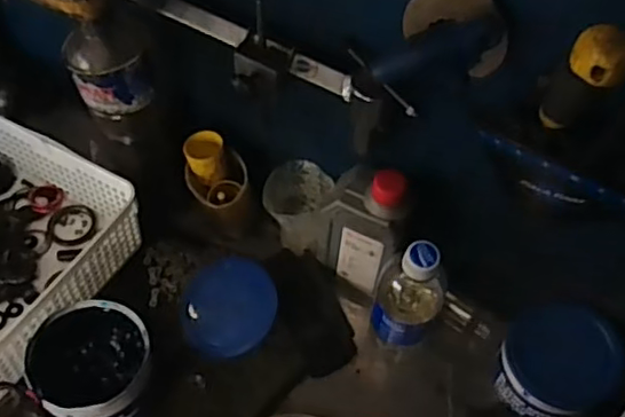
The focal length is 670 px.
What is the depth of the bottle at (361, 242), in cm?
64.7
